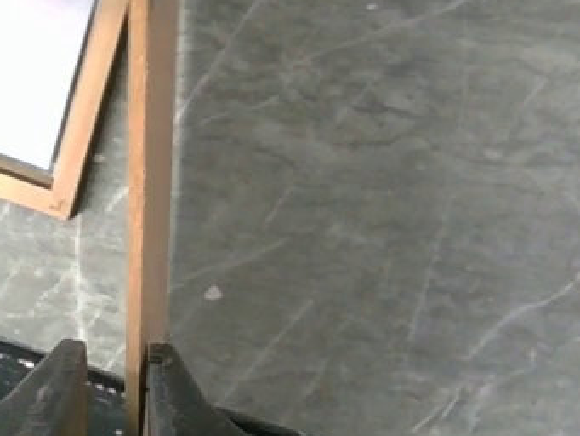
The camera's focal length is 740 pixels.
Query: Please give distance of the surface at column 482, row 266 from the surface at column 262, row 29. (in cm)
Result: Close to 17.9 centimeters.
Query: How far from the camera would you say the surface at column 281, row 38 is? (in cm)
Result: About 41.3 centimeters.
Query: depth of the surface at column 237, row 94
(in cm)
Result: 42.0 centimeters from the camera.
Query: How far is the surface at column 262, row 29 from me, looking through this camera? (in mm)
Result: 412 millimeters from the camera.
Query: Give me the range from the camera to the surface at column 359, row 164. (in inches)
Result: Approximately 16.8 inches.
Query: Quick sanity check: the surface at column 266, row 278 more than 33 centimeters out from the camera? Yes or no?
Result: Yes
